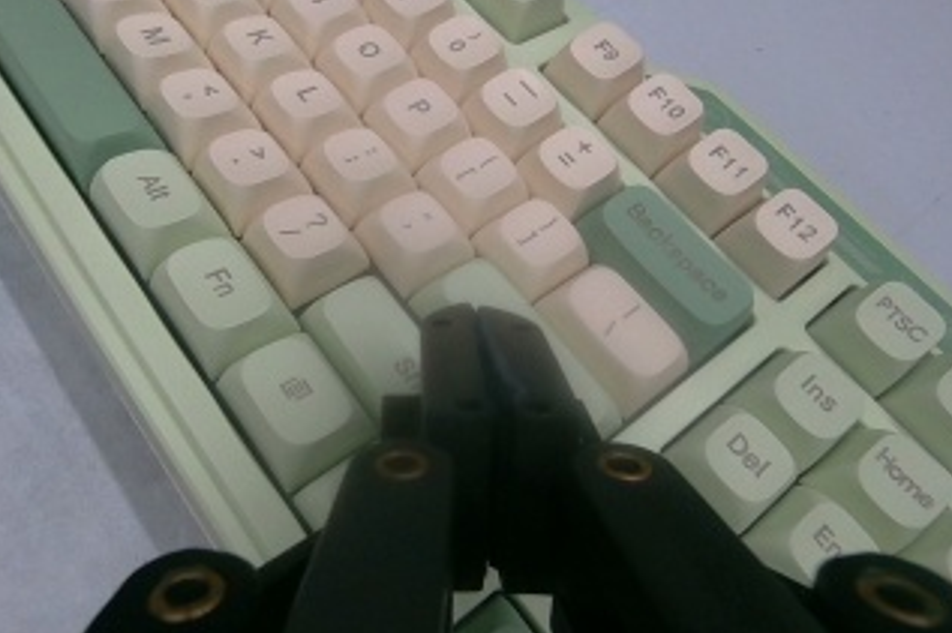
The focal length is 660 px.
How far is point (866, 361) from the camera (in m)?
0.125
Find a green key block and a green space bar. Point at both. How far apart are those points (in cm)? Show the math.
Green key block: pixel (641, 238), depth ≈ 12.7 cm
Green space bar: pixel (70, 94), depth ≈ 12.4 cm
Difference in the image plane ≈ 11.3 cm
Depth difference = 12.7 − 12.4 = 0.3 cm
Distance = √(difference in the image plane² + depth difference²) = √(11.3² + 0.3²) = 11.3 cm
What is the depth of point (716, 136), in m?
0.139
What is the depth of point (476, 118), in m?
0.139
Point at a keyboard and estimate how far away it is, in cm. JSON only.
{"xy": [298, 163], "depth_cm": 13.1}
